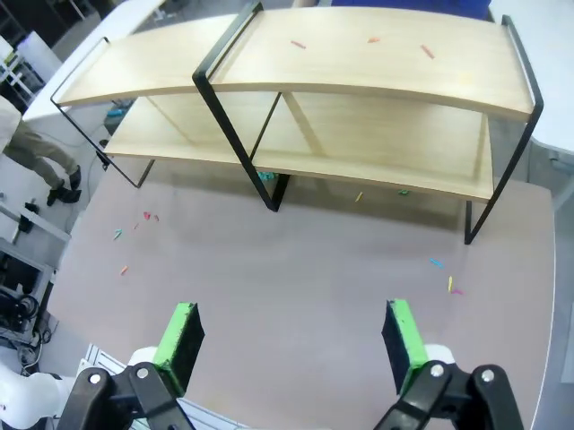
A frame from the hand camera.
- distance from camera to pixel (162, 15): 2693mm
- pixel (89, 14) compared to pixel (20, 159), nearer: pixel (20, 159)
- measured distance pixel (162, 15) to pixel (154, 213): 3008mm
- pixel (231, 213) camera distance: 704mm
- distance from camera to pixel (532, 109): 253mm
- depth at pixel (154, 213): 760mm
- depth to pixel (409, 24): 359mm
